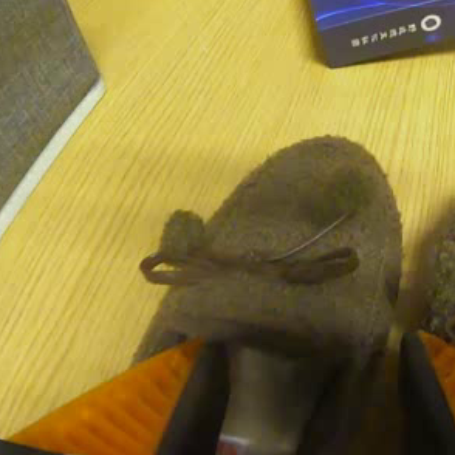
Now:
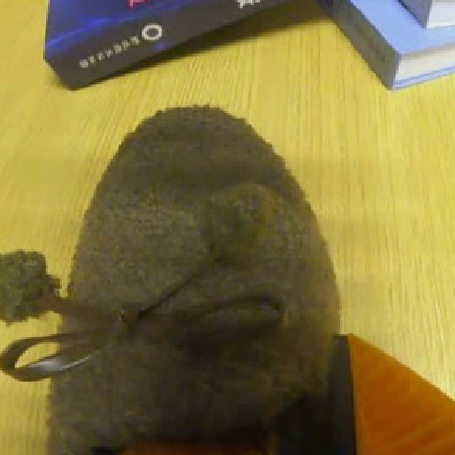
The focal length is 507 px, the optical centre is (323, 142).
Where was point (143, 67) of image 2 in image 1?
[404, 56]
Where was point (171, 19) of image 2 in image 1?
[451, 13]
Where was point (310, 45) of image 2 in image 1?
out of view
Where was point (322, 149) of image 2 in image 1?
out of view
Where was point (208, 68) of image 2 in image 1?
out of view
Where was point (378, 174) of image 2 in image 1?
out of view
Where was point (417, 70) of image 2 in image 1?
out of view
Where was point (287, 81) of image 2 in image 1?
out of view
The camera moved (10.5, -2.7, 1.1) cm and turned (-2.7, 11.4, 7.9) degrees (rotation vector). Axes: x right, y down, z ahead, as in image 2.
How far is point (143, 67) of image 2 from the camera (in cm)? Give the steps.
Same point in image 1: (404, 56)
Lens distortion: too large to triangulate
Depth by eye ≈ 34.5 cm
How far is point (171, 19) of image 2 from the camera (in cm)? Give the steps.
Same point in image 1: (451, 13)
Lens distortion: too large to triangulate
Depth by eye ≈ 31.2 cm
